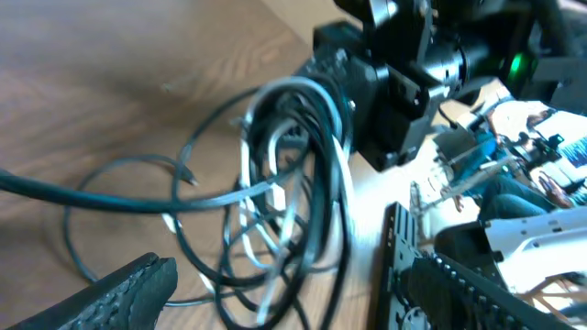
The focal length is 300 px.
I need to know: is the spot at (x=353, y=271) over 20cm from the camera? yep
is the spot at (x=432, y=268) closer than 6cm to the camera nope
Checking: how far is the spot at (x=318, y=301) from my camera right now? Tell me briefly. That's 37.5cm.
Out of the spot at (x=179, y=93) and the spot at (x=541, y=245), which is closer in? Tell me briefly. Closer: the spot at (x=541, y=245)
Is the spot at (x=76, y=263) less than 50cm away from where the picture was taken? yep
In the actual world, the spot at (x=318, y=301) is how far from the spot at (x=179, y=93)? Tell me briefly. It comes to 34.3cm.
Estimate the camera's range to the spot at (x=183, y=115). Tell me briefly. It's roughly 40.9cm from the lens.
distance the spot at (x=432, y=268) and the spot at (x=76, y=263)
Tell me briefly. Somewhere around 27.4cm.
